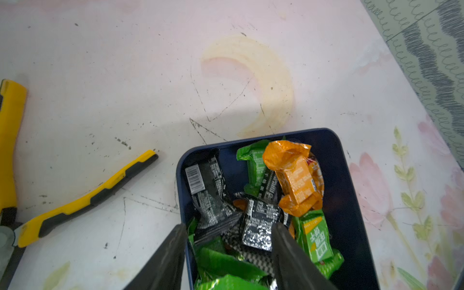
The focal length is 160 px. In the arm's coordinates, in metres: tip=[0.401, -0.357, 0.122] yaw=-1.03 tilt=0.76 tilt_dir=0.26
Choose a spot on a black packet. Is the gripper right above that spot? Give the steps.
Black packet: pixel (258, 231)
Going straight down, the gripper lands at: (212, 215)
Error right in the picture ~ 0.047 m
Error up in the picture ~ -0.015 m
Picture right, in the arm's axes = (cos(yaw), sin(yaw)) = (cos(-1.03), sin(-1.03)) = (0.515, -0.857)
Picture up, in the arm's axes = (-sin(yaw), cos(yaw)) = (0.857, 0.515)
Move = error right * picture right + error up * picture up = 0.047 * (0.515, -0.857) + (-0.015) * (0.857, 0.515) = (0.011, -0.048) m
Target = tip + move = (0.401, -0.357) + (0.011, -0.048) = (0.412, -0.405) m
Length of the move = sqrt(0.011**2 + (-0.048)**2) = 0.049 m
Lined up (within 0.02 m)? 0.049 >= 0.02, so no
